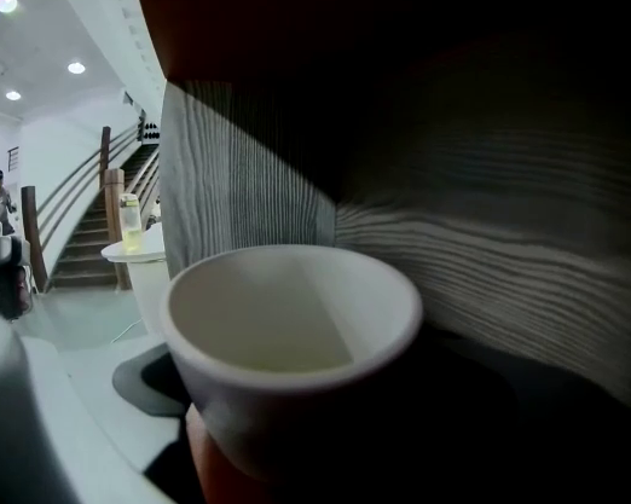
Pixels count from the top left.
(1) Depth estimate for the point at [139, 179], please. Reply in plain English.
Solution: Measured from the camera, the point at [139, 179] is 1680 millimetres away.
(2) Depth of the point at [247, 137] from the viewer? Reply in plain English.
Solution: The point at [247, 137] sits 105 millimetres from the camera.
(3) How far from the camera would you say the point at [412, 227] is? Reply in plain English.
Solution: Looking through the camera, the point at [412, 227] is about 96 millimetres away.
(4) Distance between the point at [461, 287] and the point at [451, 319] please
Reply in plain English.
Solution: Measured in 3D, the distance from the point at [461, 287] to the point at [451, 319] is 18 millimetres.
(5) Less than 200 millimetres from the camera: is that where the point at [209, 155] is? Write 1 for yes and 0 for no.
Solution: 1
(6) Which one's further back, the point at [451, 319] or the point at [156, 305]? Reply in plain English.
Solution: Looking at the point at [451, 319] and the point at [156, 305], the one further back is the point at [156, 305].
